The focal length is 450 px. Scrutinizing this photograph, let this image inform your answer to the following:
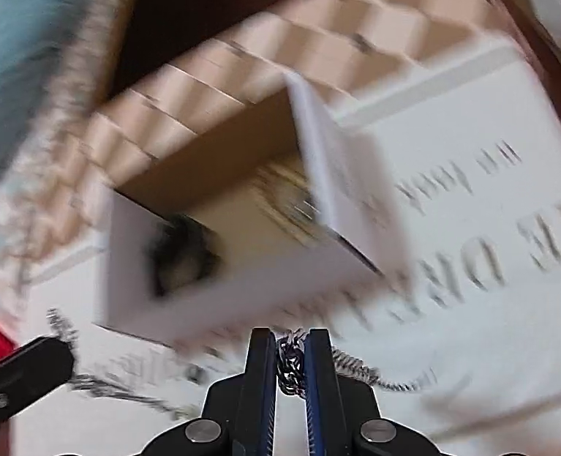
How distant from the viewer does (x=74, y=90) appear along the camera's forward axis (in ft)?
2.30

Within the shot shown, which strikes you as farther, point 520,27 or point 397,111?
point 520,27

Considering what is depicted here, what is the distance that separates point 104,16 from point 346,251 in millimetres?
834

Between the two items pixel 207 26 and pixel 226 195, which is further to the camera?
pixel 207 26

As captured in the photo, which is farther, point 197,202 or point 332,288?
point 197,202

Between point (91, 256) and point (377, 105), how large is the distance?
1.050 feet

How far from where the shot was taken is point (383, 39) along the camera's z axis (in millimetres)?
348

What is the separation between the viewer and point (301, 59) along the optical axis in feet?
1.27

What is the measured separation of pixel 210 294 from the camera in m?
0.26

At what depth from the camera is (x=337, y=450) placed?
0.244 feet

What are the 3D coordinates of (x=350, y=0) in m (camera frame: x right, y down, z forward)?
(0.066, -0.217, 0.388)

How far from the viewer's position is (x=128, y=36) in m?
1.66

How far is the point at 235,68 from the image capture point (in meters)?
0.43

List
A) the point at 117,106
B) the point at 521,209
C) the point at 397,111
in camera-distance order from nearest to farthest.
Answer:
the point at 521,209 < the point at 397,111 < the point at 117,106

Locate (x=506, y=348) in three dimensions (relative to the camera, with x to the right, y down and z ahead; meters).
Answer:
(0.123, 0.066, 0.219)

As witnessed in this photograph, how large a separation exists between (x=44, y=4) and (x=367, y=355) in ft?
2.59

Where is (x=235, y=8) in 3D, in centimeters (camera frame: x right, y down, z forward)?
(-14.5, -70.3, 132.3)

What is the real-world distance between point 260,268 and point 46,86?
65.4cm

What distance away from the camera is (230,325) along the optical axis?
0.32 metres

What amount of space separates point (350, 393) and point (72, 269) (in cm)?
43.7

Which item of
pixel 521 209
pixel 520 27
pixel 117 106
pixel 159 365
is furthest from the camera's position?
pixel 520 27

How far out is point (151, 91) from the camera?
1.648ft

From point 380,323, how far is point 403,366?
1.19 inches
